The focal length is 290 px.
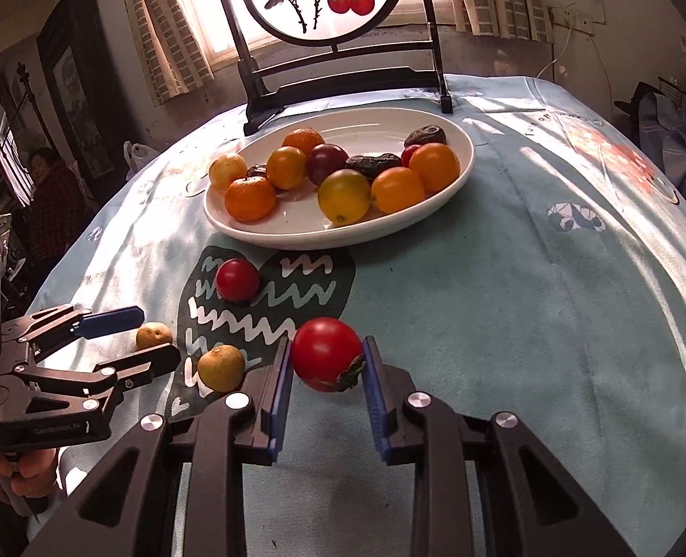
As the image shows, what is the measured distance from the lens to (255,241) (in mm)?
183

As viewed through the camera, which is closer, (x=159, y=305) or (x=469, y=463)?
(x=469, y=463)

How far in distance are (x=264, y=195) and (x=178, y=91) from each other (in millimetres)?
1104

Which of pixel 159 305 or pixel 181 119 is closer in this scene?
pixel 159 305

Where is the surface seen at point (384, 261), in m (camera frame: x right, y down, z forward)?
(0.028, -0.011, 0.190)

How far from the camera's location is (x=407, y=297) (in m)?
0.169

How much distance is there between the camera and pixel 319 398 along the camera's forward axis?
5.51 inches

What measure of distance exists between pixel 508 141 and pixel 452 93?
0.275 m

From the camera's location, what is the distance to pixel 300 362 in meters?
0.109

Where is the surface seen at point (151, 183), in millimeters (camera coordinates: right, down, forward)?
(-323, -161, 398)

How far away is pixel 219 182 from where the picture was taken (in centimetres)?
25.0

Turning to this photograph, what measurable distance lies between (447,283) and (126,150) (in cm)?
142.7

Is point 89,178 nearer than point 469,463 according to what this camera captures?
No

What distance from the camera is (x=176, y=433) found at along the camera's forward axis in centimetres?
6.5

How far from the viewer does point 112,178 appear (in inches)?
49.17

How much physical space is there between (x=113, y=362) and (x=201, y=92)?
55.59 inches

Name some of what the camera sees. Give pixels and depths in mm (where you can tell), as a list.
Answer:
- seated person [50,200]
- white plate [467,164]: 199 mm
- blue tablecloth [498,317]: 146 mm
- red tomato [327,354]: 104 mm

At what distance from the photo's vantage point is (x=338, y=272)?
7.55 inches
